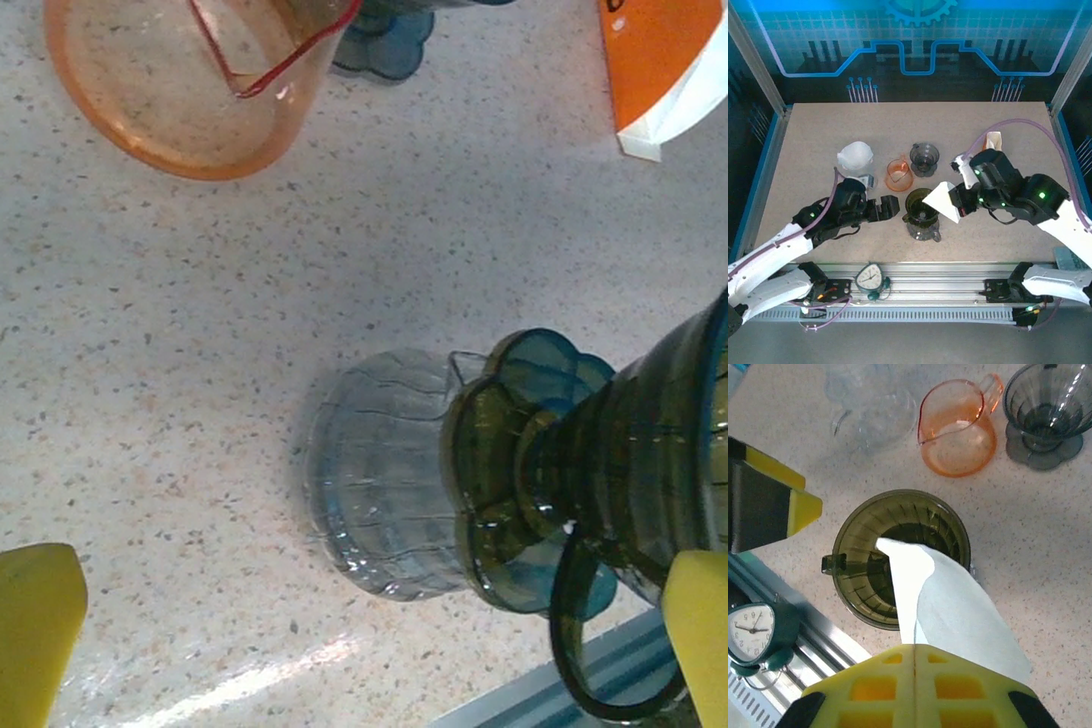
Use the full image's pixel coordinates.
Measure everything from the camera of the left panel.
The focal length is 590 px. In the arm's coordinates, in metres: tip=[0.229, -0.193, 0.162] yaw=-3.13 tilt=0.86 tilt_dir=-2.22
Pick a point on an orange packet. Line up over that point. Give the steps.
Orange packet: at (667, 61)
Spot straight below the gripper: (136, 514)
Offset right in the picture ≈ 0.303 m
Offset up in the picture ≈ 0.280 m
Picture right, in the arm's axes = (cos(yaw), sin(yaw)) = (cos(-3.13), sin(-3.13)) = (-1.000, -0.012)
Picture up, in the arm's axes = (-sin(yaw), cos(yaw)) = (0.012, -1.000)
Move = offset right * picture right + offset up * picture up = 0.303 * (-1.000, -0.012) + 0.280 * (0.012, -1.000) = (-0.300, -0.284) m
New position = tip + move = (0.229, -0.193) + (-0.300, -0.284) = (-0.071, -0.477) m
Length of the move = sqrt((-0.300)^2 + (-0.284)^2) = 0.413 m
Lined up before the move (within 0.02 m)? 0.413 >= 0.02, so no
